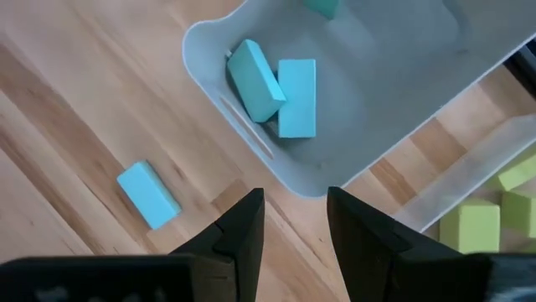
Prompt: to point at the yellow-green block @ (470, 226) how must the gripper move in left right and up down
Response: Right: 14.2 cm and down: 7.1 cm.

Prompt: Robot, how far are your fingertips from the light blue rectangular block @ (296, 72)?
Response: 13.0 cm.

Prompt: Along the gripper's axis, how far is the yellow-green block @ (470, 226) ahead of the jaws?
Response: 8.0 cm.

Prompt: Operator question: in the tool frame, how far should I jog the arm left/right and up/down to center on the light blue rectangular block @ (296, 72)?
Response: Right: 0.8 cm and up: 3.9 cm.

